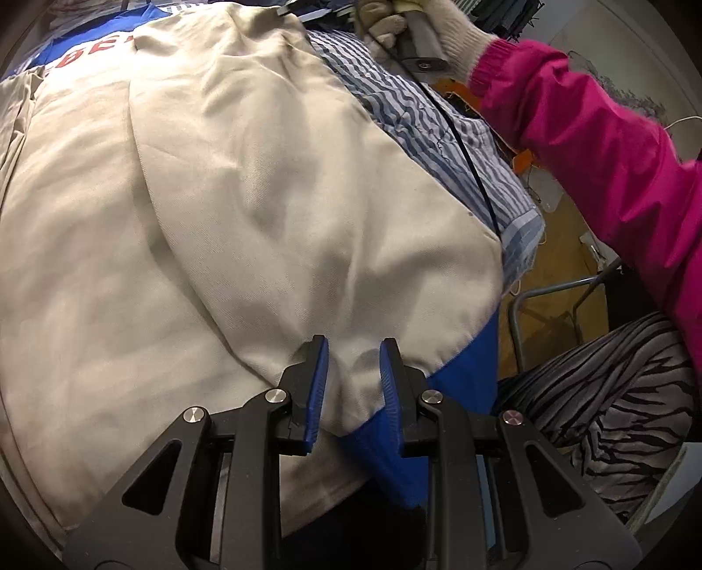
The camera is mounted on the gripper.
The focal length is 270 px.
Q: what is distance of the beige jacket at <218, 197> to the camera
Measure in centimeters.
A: 11.1
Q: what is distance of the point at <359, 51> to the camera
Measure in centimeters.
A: 33.2
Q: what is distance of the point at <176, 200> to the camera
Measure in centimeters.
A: 10.3
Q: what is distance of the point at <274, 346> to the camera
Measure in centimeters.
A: 11.2
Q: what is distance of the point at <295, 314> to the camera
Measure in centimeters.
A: 11.5
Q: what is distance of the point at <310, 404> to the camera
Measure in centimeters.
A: 7.4
